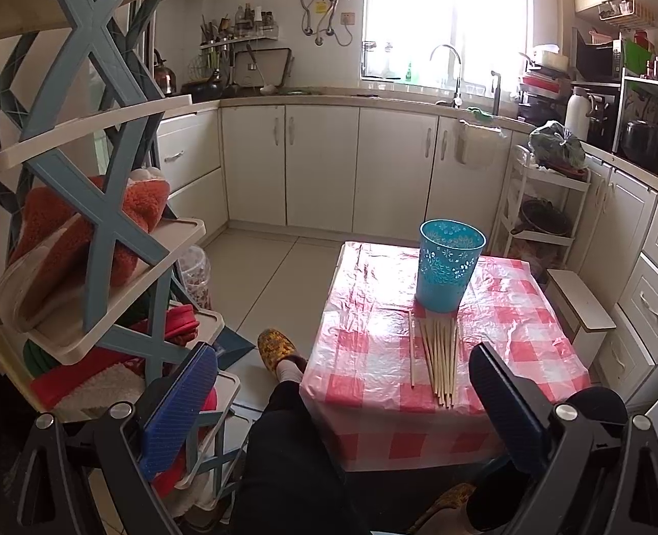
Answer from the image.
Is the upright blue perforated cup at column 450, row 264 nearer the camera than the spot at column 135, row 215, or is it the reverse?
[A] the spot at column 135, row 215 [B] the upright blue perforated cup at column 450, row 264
A

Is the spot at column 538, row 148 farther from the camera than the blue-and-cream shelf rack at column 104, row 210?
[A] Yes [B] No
A

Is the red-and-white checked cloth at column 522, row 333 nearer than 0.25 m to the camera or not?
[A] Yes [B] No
B

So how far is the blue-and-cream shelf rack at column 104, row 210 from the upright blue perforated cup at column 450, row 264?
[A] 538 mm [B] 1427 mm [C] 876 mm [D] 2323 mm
A

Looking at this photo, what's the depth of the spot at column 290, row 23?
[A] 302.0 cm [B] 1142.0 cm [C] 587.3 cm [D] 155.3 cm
D

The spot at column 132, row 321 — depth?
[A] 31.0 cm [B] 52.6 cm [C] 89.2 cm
A

